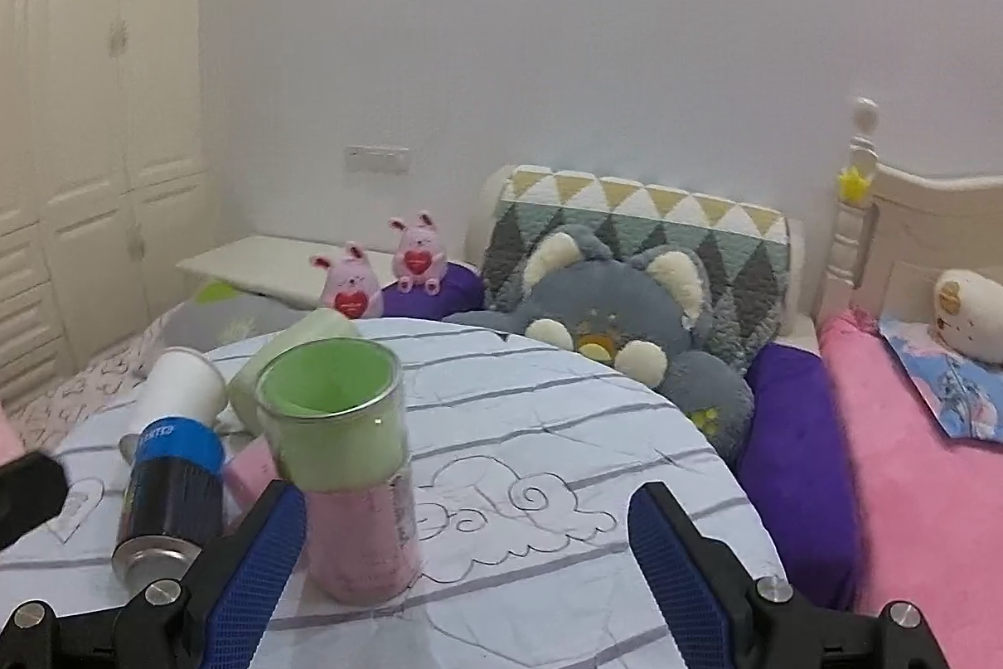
**Question:** Suppose the white paper cup @ (186, 385) and the pale green cup @ (338, 392) were aligned directly in front of the lens, one behind the other. Which would hide the other, the white paper cup @ (186, 385) or the pale green cup @ (338, 392)?
[1] the pale green cup
[2] the white paper cup
**Answer:** [1] the pale green cup

**Question:** If a vertical line is drawn on the image halfway between the pale green cup @ (338, 392) and the white paper cup @ (186, 385), is the white paper cup @ (186, 385) to its right or left?
[1] right
[2] left
**Answer:** [2] left

**Question:** If the white paper cup @ (186, 385) were turned to face away from the pale green cup @ (338, 392), which way would it face in the image, right or left?
[1] right
[2] left
**Answer:** [2] left

**Question:** Trimming the image from the top edge downward, which of the blue-black can @ (172, 516) or the pale green cup @ (338, 392) stays visible longer?
[1] the blue-black can
[2] the pale green cup
**Answer:** [1] the blue-black can

